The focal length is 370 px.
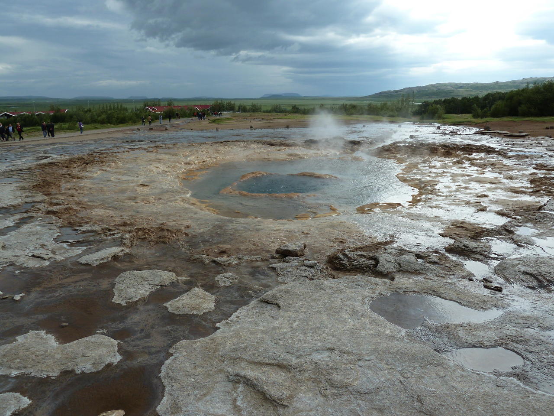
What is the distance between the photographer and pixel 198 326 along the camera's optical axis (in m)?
3.53

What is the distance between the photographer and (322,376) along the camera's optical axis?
108 inches

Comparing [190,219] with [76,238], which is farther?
[190,219]

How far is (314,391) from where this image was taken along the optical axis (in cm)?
259

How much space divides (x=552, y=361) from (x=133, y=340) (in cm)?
353

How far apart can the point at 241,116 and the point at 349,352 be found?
1960 inches

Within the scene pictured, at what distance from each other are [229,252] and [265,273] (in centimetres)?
87

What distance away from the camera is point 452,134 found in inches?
961

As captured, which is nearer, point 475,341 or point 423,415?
point 423,415

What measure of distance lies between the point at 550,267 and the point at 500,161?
33.4 ft

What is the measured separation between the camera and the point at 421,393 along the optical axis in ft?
8.42

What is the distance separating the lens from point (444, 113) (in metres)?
47.1

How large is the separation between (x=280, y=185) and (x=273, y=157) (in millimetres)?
4882

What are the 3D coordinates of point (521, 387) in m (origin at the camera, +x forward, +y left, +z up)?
(2.67, -1.77, -1.29)

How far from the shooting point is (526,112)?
104 ft

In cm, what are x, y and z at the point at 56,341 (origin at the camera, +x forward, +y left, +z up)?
(329, 197, -119)

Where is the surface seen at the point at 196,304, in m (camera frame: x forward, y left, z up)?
(3.92, 0.85, -1.03)

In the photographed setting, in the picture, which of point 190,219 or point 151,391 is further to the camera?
point 190,219

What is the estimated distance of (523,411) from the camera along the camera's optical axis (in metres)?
2.42

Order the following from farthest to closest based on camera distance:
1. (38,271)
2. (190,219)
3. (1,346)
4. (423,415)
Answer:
(190,219)
(38,271)
(1,346)
(423,415)

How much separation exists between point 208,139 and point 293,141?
17.6ft

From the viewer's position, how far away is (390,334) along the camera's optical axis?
3.33 m

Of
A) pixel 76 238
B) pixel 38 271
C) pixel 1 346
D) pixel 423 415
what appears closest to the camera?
pixel 423 415
